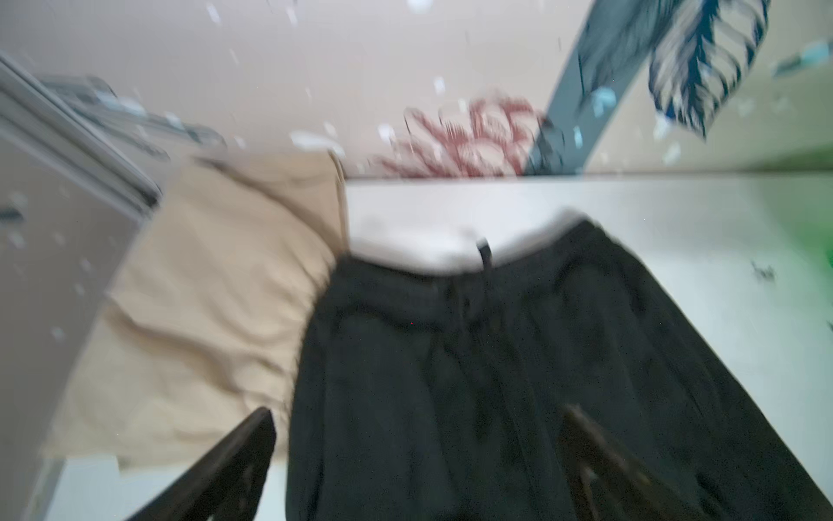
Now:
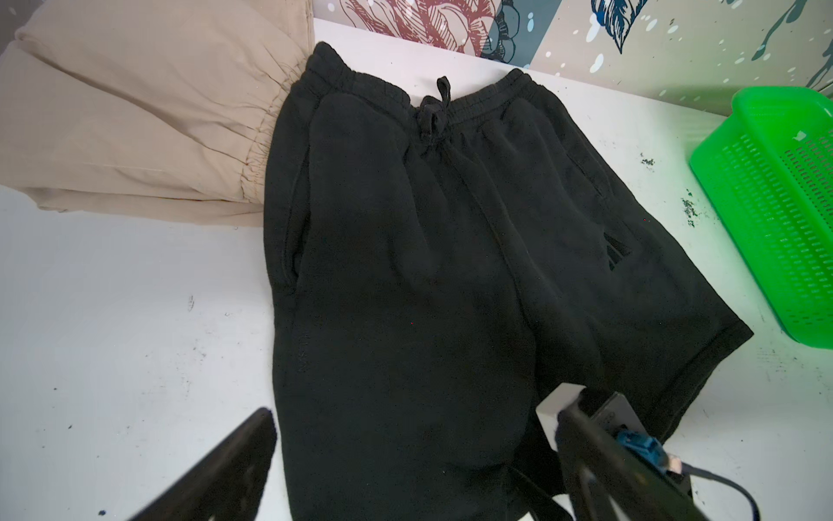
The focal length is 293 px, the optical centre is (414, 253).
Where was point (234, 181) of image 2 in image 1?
hidden
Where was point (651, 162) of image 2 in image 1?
[769, 272]
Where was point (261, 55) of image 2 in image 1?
[294, 271]
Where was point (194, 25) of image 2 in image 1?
[236, 251]
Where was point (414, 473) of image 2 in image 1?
out of view
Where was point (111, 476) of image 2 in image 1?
out of view
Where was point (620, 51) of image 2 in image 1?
[703, 138]
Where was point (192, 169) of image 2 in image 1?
[236, 423]
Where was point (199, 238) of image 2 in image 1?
hidden
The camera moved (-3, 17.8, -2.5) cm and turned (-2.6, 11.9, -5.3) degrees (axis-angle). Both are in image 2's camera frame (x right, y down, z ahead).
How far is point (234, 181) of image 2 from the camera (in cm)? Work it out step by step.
Same point in image 1: hidden, so can't triangulate
Depth ~ 25.4 cm
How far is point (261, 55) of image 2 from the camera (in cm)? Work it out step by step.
Same point in image 1: (294, 271)
Lens distortion: small, but non-square pixels can throw off triangulation
Depth ~ 29.7 cm
